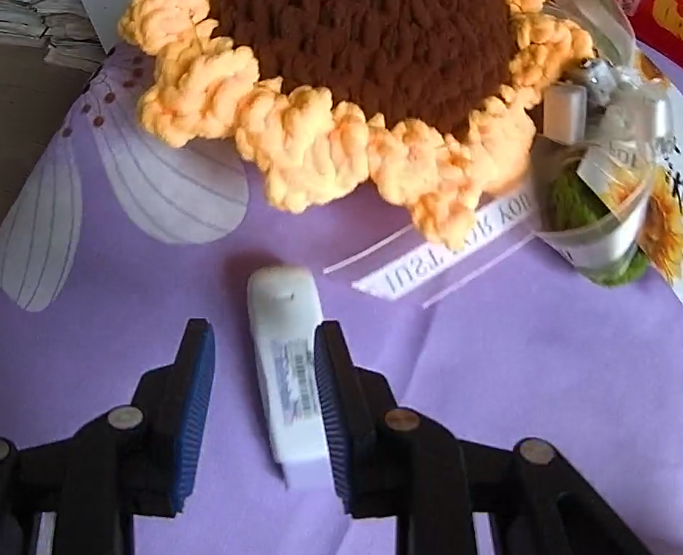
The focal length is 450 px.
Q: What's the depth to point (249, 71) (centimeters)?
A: about 13.3 centimeters
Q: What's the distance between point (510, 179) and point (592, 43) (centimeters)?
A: about 7.2 centimeters
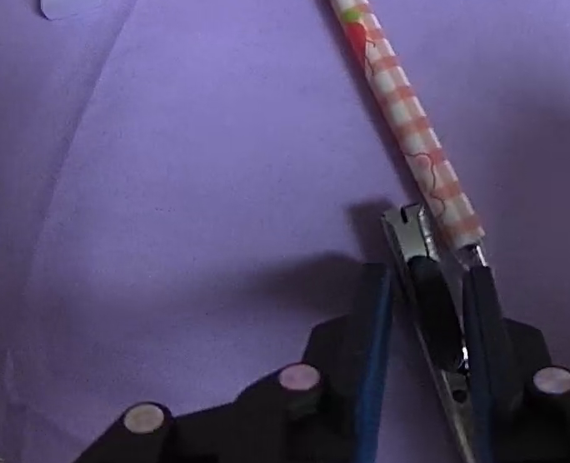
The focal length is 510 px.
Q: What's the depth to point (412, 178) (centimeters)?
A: about 13.0 centimeters
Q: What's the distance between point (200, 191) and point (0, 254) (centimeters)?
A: about 6.4 centimeters
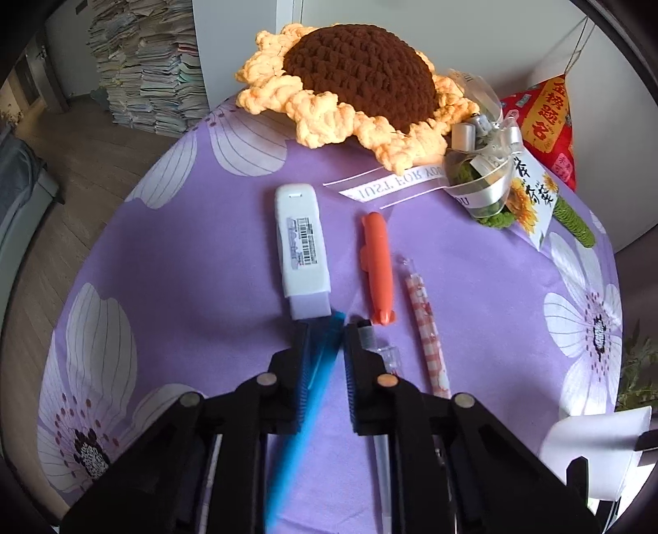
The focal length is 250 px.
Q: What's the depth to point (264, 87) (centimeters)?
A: about 12.4 centimeters
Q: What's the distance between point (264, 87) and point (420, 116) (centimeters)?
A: about 10.9 centimeters
